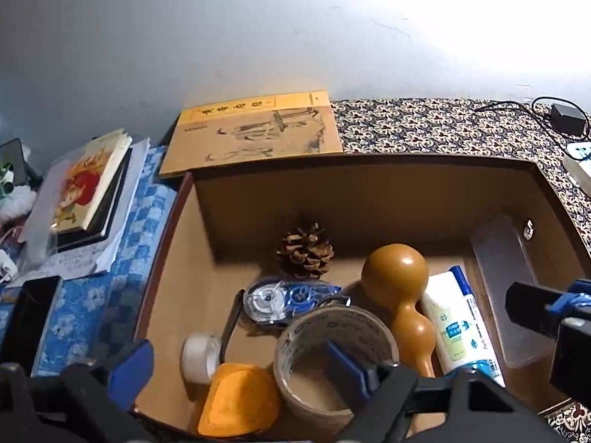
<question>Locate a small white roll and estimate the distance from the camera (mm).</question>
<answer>column 200, row 356, 264mm</answer>
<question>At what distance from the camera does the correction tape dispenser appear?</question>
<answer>Roughly 311mm</answer>
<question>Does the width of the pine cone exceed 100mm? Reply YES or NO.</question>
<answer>NO</answer>
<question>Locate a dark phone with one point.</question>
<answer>column 31, row 318</answer>
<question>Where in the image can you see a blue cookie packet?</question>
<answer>No blue cookie packet in this image</answer>
